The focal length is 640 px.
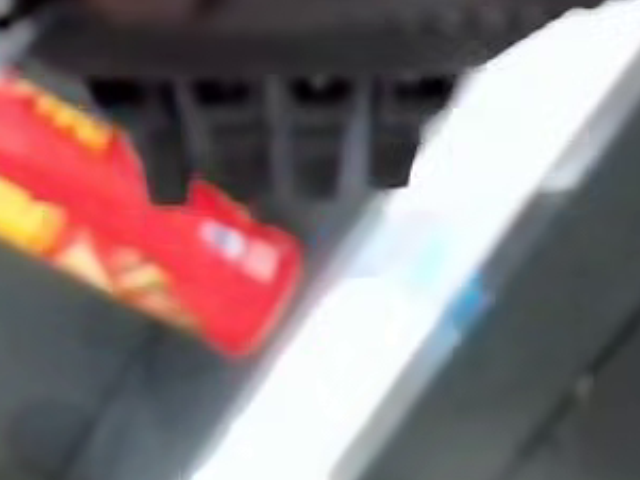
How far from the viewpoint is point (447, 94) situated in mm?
82

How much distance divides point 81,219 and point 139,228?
0.076 ft

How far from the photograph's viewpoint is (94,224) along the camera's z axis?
0.855ft

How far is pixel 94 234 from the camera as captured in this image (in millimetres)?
263

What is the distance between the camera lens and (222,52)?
62 millimetres

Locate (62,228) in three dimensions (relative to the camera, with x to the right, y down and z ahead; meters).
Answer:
(-0.106, -0.005, 0.263)

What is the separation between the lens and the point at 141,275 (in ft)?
0.894

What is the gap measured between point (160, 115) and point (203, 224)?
19.1 cm

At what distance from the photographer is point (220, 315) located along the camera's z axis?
0.283m

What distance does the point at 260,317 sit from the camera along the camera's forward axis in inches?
11.17

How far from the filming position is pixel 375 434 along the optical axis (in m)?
0.217

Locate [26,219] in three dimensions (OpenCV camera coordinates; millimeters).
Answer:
(-121, -9, 263)

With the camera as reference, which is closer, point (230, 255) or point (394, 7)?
point (394, 7)

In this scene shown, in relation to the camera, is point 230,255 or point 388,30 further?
point 230,255

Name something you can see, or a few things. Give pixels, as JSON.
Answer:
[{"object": "red tube can", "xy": [113, 209]}]
